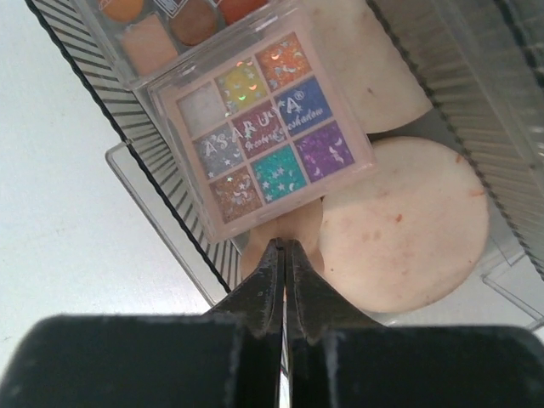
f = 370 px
Please tell me the depth of the spot at 64,367 as seen from the camera. In inches, please. Just the number.
1.2
Please tell me the depth of the spot at 365,82 as seen from the camera. In inches, please. Just the number.
5.8
Please tell me the depth of the spot at 488,102 as seen from the camera. In inches, please. Just the number.
3.3
Please tell me the depth of the spot at 256,314 as seen from the camera. In inches, please. Just the number.
3.0
Please tell me the depth of the spot at 7,240 as seen from the camera. In inches, please. Just the number.
7.0
Please tell me the depth of the spot at 410,227 as seen from the camera. In inches, please. Just the number.
6.3
Estimate depth: the spot at 522,362. In inches, please. Just the number.
1.2
Distance from the spot at 522,362 to the spot at 488,102? In inches, please. Just the number.
2.9
